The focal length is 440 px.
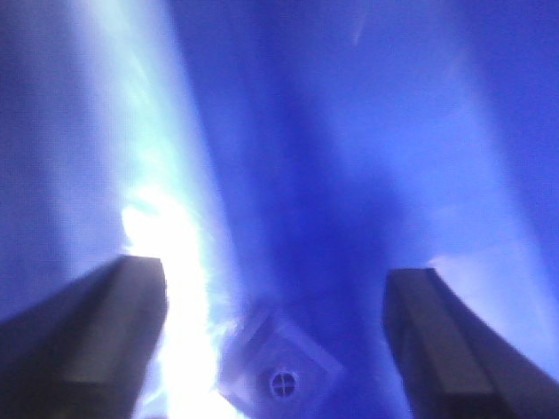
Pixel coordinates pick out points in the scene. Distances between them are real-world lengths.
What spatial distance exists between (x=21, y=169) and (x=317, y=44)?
21.6 centimetres

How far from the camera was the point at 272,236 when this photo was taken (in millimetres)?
291

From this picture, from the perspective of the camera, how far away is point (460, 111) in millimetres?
309

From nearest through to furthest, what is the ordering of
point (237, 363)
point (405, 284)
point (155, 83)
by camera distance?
point (405, 284) → point (237, 363) → point (155, 83)

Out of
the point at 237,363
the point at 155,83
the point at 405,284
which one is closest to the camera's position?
the point at 405,284

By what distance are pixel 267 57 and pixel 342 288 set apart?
0.559ft

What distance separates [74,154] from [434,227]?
244 millimetres

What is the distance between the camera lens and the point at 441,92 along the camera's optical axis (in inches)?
12.34

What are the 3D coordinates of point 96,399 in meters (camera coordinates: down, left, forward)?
(0.031, 0.030, 0.072)

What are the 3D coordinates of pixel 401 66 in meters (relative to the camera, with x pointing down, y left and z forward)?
(-0.104, -0.088, 0.316)

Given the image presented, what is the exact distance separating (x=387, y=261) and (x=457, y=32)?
0.539 feet

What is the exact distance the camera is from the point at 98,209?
281 millimetres

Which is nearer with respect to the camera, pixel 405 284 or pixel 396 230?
pixel 405 284

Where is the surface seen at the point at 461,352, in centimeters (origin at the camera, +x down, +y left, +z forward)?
(2.5, -3.2, 8.0)

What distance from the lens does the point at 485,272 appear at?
0.29 m

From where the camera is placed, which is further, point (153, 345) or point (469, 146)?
point (469, 146)

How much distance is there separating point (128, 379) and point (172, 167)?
218 mm

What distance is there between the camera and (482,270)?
0.968ft

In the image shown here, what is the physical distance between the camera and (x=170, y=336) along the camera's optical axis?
0.28 metres

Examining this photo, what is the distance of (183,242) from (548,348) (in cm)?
24.5

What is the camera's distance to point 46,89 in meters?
0.29

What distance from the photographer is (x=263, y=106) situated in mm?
305

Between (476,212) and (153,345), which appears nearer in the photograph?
(153,345)
